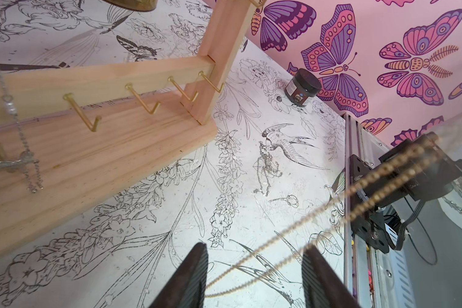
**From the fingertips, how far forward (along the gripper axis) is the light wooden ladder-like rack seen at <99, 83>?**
about 8.6 cm

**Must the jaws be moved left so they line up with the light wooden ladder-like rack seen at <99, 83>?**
yes

